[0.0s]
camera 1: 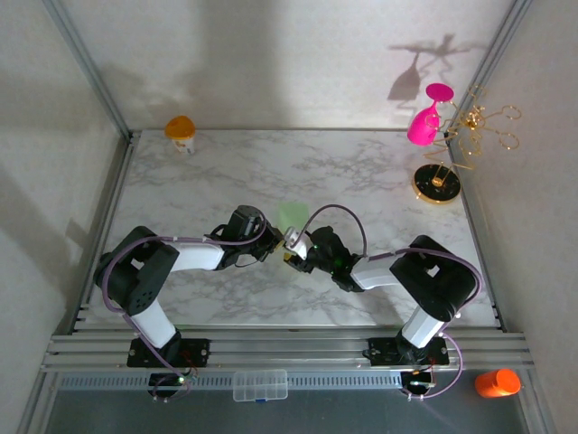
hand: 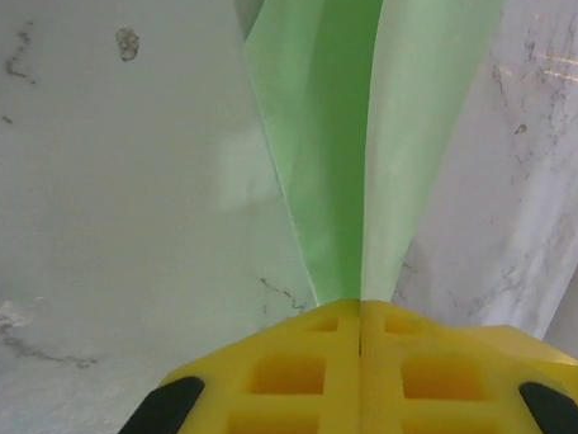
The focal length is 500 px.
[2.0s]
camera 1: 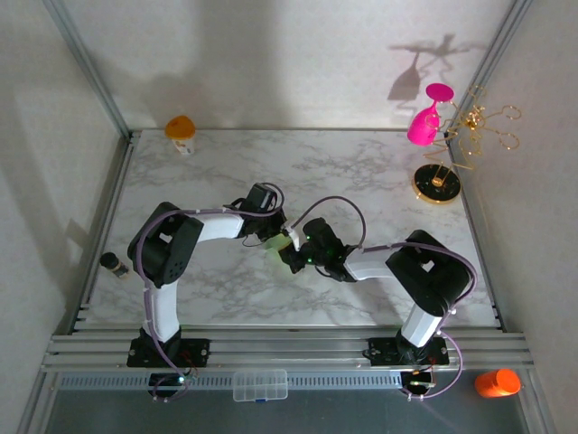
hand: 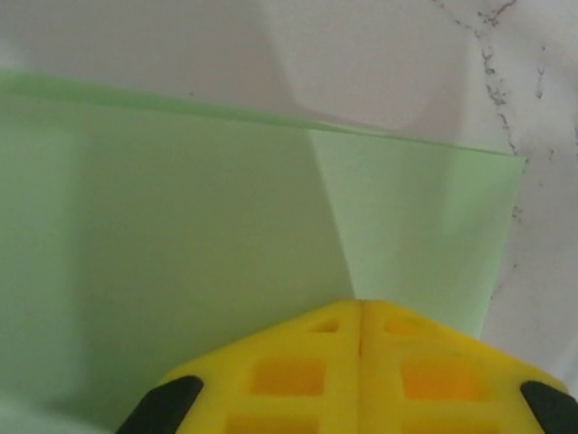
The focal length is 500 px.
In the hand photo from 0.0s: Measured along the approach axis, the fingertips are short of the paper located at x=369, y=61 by 5.1 cm.
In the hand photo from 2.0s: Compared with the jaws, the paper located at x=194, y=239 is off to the left.
